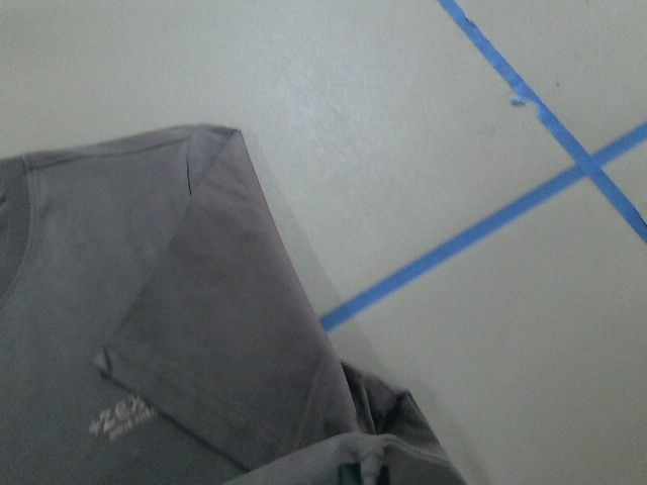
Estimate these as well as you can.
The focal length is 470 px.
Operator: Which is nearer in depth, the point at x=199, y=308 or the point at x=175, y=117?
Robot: point at x=199, y=308
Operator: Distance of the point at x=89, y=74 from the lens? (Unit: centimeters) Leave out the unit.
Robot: 37.3
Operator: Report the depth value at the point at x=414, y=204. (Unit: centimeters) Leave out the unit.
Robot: 30.3
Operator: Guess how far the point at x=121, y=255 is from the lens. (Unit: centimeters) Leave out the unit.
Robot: 31.7
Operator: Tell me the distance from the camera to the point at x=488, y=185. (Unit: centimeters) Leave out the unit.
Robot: 30.0
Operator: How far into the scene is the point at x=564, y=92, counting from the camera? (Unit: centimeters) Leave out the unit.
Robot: 31.3
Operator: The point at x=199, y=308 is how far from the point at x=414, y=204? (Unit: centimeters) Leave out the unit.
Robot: 15.3
